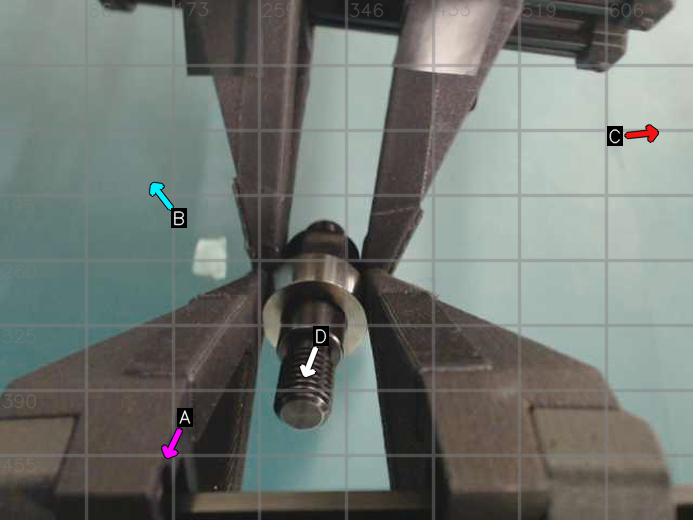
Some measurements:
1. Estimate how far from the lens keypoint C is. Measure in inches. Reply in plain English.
The picture puts keypoint C at a depth of 13.4 in.
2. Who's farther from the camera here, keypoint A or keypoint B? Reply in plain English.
Looking at keypoint A and keypoint B, the one further back is keypoint B.
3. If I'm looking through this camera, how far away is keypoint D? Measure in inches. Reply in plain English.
Looking through the camera, keypoint D is about 5.6 in away.
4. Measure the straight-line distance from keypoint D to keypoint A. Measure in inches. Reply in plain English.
In the real scene, keypoint D and keypoint A are separated by 2.7 in, point to point.
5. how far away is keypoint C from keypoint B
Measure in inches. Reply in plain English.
Keypoint C lies at a distance from keypoint B of about 9.6 in.
